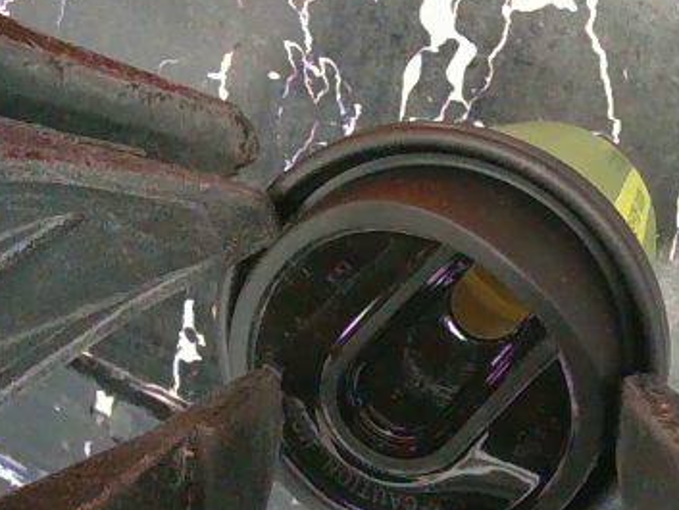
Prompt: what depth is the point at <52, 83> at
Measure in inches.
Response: Its depth is about 6.1 in.

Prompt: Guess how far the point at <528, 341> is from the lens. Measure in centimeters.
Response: Around 14.3 cm.

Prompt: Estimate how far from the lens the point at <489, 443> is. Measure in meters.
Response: Its depth is about 0.150 m.

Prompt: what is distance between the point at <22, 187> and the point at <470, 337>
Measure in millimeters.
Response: About 77 mm, straight-line.

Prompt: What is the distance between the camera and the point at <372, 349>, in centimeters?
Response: It's roughly 15.9 cm from the lens.

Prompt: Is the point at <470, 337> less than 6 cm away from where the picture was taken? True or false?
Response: false

